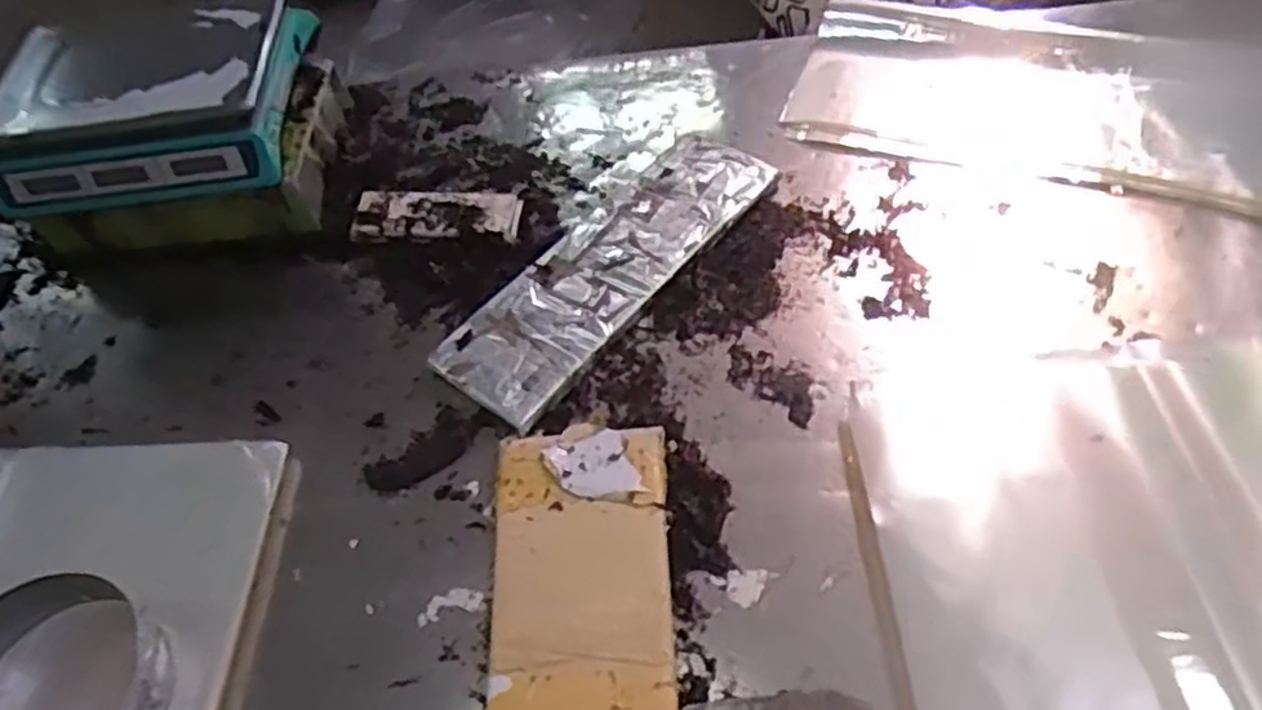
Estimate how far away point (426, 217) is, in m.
1.00
